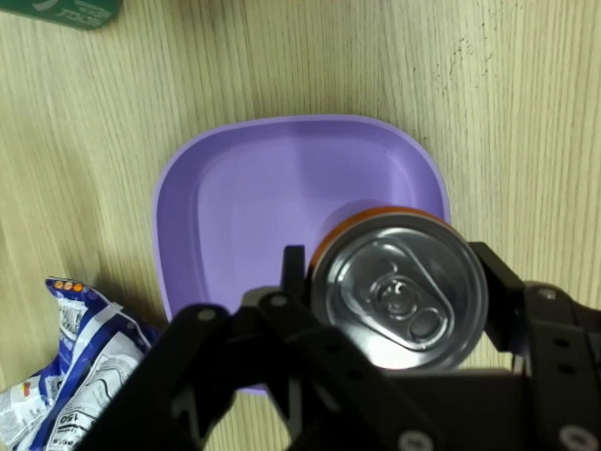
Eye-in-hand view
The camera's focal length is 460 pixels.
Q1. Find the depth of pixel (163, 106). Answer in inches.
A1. I'd estimate 11.9in.

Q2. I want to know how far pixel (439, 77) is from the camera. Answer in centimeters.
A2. Estimated at 28.3cm.

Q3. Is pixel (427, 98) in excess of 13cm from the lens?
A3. Yes.

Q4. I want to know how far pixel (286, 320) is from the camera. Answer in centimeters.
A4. 11.4cm from the camera.

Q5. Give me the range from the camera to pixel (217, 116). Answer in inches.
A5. About 11.8in from the camera.

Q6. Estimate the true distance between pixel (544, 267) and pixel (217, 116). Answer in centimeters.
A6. Close to 23.9cm.

